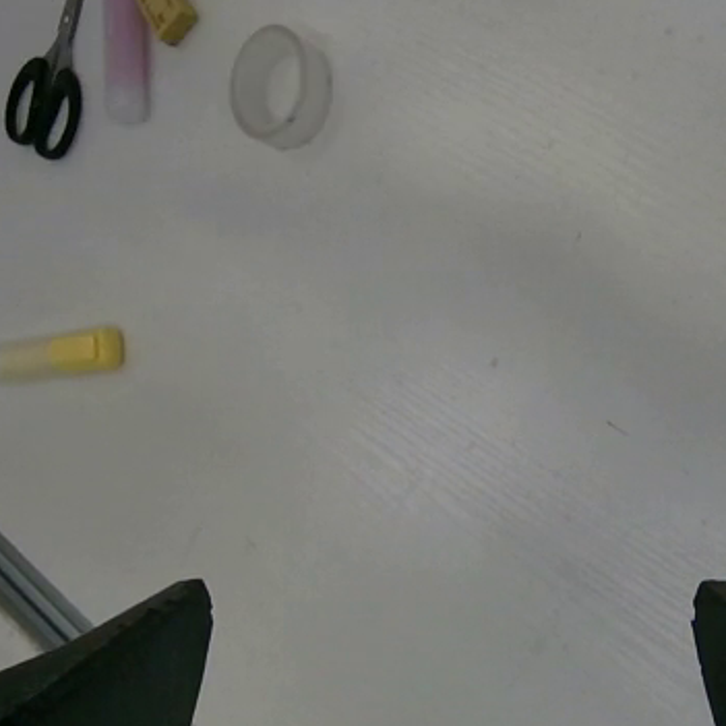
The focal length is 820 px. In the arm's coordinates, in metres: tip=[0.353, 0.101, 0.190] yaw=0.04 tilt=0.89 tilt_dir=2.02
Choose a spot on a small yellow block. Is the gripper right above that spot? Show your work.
Small yellow block: at (174, 5)
Going straight down, the gripper lands at: (676, 507)
Gap right in the picture ≈ -0.251 m
Gap up in the picture ≈ 0.255 m
Picture right, in the arm's axes = (cos(yaw), sin(yaw)) = (cos(0.04), sin(0.04)) = (0.999, 0.040)
Picture up, in the arm's axes = (-sin(yaw), cos(yaw)) = (-0.040, 0.999)
Move = gap right × picture right + gap up × picture up = -0.251 × (0.999, 0.040) + 0.255 × (-0.040, 0.999) = (-0.261, 0.245) m
New position = tip + move = (0.353, 0.101) + (-0.261, 0.245) = (0.092, 0.346) m
Length of the move = √((-0.261)² + 0.245²) = 0.358 m
Lined up (within 0.02 m)? 0.358 ≥ 0.02, so no
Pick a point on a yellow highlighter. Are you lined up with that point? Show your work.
Yellow highlighter: at (92, 350)
Going straight down, the gripper lands at: (676, 507)
Gap right in the picture ≈ -0.325 m
Gap up in the picture ≈ 0.082 m
Picture right, in the arm's axes = (cos(yaw), sin(yaw)) = (cos(0.04), sin(0.04)) = (0.999, 0.040)
Picture up, in the arm's axes = (-sin(yaw), cos(yaw)) = (-0.040, 0.999)
Move = gap right × picture right + gap up × picture up = -0.325 × (0.999, 0.040) + 0.082 × (-0.040, 0.999) = (-0.328, 0.069) m
New position = tip + move = (0.353, 0.101) + (-0.328, 0.069) = (0.025, 0.170) m
Length of the move = √((-0.328)² + 0.069²) = 0.335 m
Lined up (within 0.02 m)? 0.335 ≥ 0.02, so no
